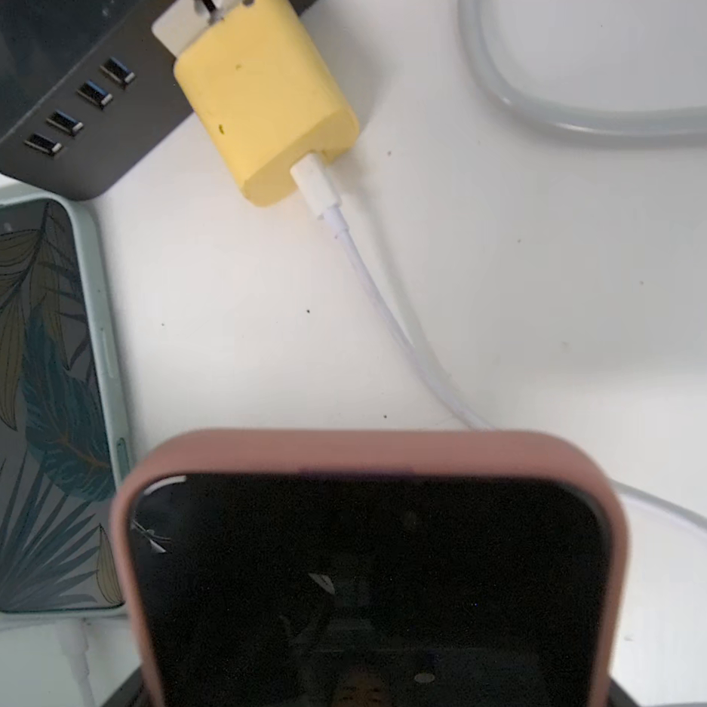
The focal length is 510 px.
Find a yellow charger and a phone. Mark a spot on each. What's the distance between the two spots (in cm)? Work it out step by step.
Yellow charger: at (271, 107), depth ≈ 15.2 cm
Phone: at (10, 258), depth ≈ 18.7 cm
Gap in the image plane ≈ 10.8 cm
Depth gap = 18.7 - 15.2 = 3.5 cm
Distance = √(gap in the image plane² + depth gap²) = √(10.8² + 3.5²) = 11.4 cm
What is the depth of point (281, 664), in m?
0.08
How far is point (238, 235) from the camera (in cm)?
18.5
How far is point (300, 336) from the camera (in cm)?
18.6
